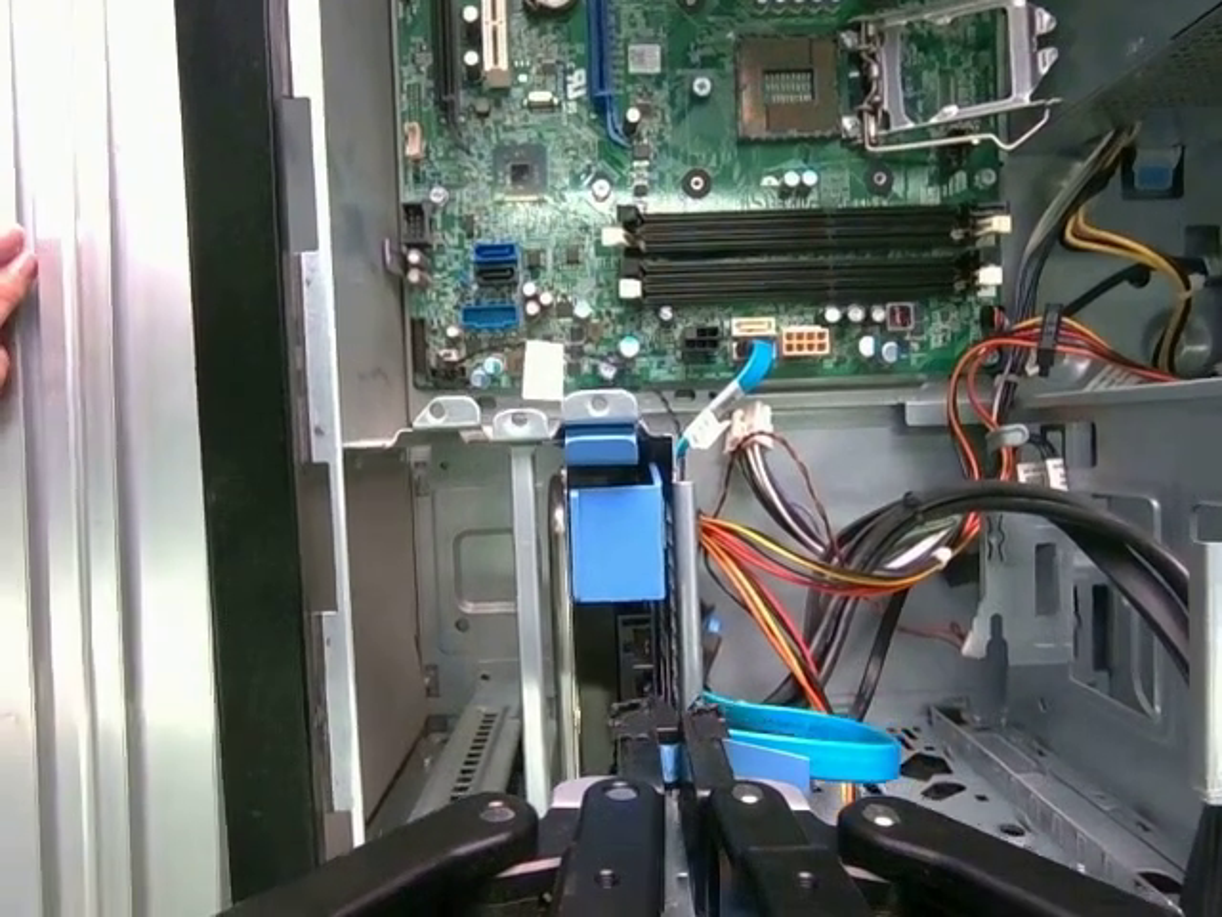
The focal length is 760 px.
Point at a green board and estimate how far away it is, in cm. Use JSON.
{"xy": [506, 170], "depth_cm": 31.9}
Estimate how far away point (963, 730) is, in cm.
32.6
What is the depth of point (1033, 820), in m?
0.25
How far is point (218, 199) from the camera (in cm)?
15.7
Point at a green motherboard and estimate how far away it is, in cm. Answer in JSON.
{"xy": [642, 190], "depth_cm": 31.8}
